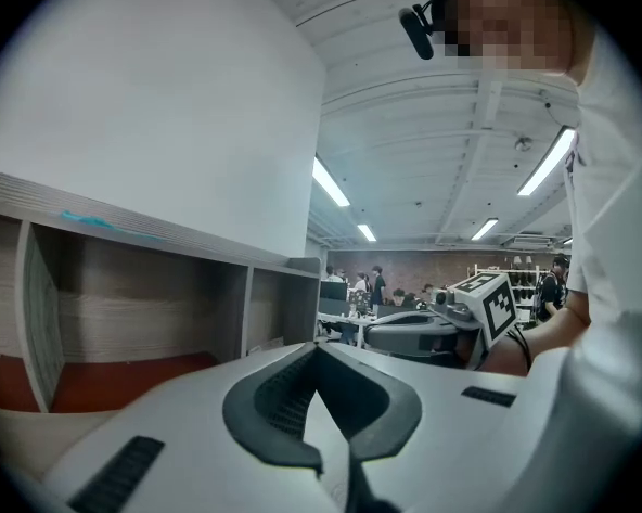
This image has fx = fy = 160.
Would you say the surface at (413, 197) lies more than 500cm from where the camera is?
nope
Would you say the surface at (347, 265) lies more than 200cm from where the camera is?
yep
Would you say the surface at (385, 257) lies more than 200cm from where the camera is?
yep
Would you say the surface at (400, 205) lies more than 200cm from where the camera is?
yep
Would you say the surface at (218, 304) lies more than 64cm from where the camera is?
nope
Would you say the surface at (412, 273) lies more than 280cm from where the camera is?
yep
